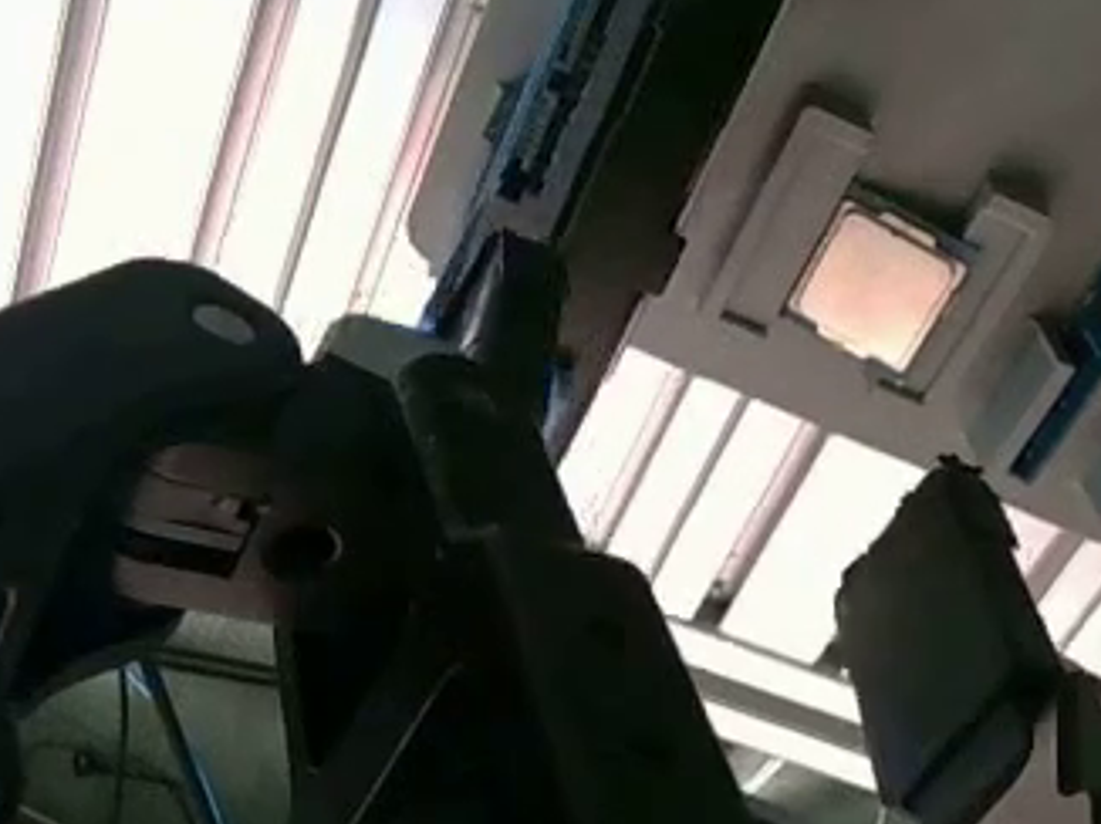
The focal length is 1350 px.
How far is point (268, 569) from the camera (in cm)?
10.3
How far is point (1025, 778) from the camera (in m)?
0.11
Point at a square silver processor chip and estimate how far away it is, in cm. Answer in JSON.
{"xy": [879, 285], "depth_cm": 31.3}
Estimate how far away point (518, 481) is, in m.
0.10
